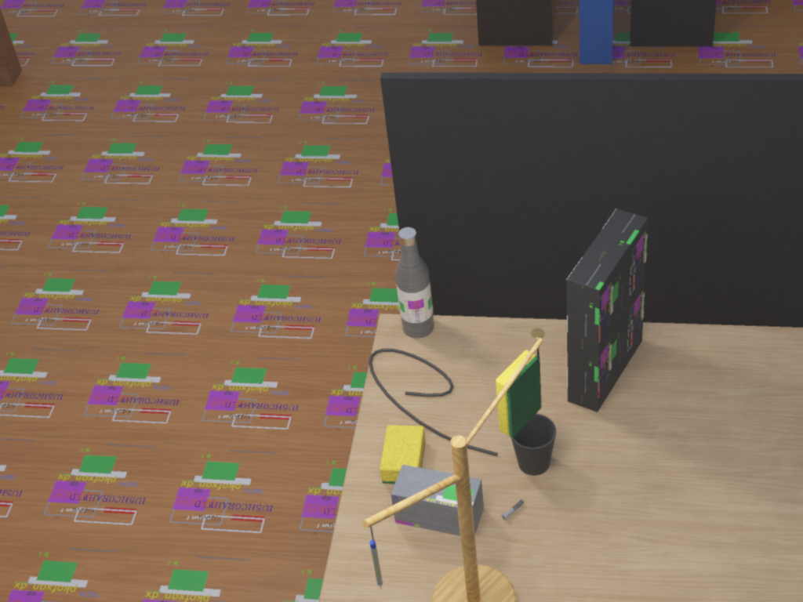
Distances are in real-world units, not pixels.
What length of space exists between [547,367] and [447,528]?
395 mm

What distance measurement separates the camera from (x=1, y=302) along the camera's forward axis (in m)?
3.685

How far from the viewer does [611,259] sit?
2.124 metres

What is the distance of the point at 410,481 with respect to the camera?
2.113 metres

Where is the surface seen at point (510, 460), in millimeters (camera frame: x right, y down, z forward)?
(182, 266, 2222)

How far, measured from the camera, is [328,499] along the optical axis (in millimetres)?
3090

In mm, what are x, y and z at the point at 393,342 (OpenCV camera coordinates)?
(-15, 77, 2444)

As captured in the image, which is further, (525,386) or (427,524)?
(427,524)

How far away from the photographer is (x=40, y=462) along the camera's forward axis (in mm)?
3252

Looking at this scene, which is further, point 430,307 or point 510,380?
point 430,307

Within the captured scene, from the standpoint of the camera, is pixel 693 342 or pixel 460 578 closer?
pixel 460 578

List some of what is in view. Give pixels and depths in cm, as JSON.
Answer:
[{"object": "sponge", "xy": [401, 451], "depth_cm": 220.8}]

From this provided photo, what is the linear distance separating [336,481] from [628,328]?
106.7 cm

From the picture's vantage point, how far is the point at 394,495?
6.884 ft

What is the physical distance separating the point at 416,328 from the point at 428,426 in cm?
22.2

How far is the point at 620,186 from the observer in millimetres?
2588

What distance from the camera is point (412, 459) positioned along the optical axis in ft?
7.194

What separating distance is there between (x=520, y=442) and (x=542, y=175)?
62.4 centimetres
